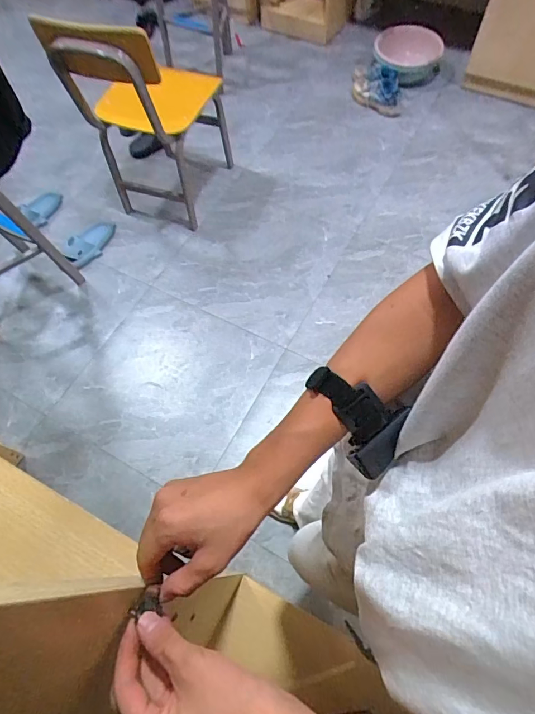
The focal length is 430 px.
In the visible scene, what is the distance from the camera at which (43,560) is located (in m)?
0.536

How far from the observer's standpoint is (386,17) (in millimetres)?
2133

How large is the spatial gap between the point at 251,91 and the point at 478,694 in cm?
221.7

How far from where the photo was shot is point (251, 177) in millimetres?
1733

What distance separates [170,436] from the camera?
4.410ft

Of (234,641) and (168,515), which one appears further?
(234,641)

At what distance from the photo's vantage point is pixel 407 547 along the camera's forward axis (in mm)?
286

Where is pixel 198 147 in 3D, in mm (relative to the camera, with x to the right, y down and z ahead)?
(-308, -938, 1905)

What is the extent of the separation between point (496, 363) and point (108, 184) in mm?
1840

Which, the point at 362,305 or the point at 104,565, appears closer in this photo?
the point at 104,565

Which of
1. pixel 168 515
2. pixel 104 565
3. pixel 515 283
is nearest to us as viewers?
pixel 515 283

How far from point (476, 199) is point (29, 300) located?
1.757 m

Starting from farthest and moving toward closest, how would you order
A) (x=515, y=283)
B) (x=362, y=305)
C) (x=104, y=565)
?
(x=362, y=305) > (x=104, y=565) > (x=515, y=283)

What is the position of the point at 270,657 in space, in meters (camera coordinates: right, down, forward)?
(0.007, 0.677, 0.961)

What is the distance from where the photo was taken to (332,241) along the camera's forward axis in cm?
159.1

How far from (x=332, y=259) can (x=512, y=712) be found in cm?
146.8

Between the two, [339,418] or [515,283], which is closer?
[515,283]

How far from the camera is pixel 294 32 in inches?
78.34

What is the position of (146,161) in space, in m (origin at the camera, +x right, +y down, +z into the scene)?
(-0.516, -0.833, 1.818)

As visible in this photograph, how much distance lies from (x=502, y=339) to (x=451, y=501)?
4.11 inches

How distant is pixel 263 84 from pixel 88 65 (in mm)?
957

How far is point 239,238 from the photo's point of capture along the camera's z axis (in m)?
1.625

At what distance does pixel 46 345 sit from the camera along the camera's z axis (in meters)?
1.501
